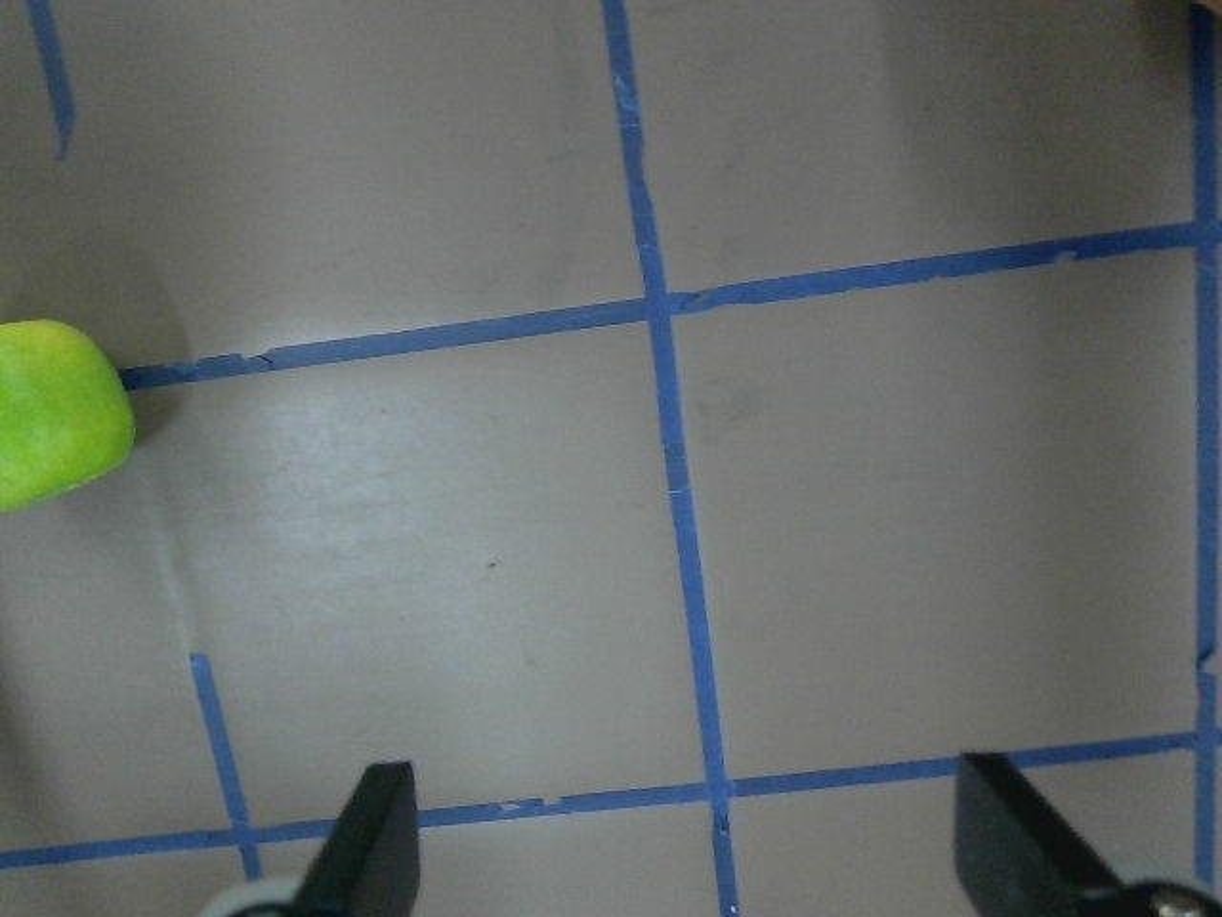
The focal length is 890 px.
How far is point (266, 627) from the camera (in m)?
0.433
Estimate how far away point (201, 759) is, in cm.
45.1
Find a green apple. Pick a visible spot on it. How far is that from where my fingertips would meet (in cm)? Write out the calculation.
Where the fingertips would meet: at (680, 778), depth ≈ 16.0 cm
Green apple: at (65, 409), depth ≈ 35.4 cm
Forward = object depth - fingertip depth = 35.4 - 16.0 = 19.4 cm
Right of the fingertips ≈ -23.1 cm
Down from the fingertips ≈ -7.7 cm
Distance = √(forward² + right² + down²) = √(19.4² + (-23.1)² + (-7.7)²) = 31.1 cm
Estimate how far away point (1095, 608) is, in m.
0.417
